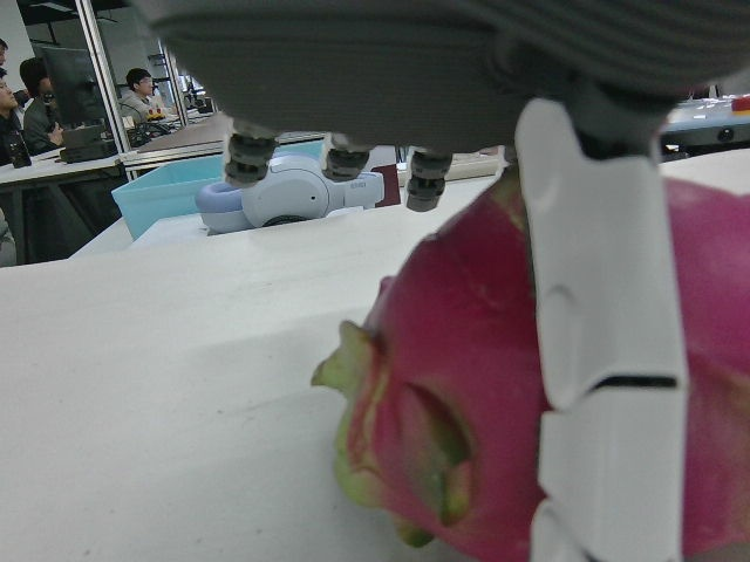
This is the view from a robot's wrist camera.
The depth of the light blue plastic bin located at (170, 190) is 70.5 cm.
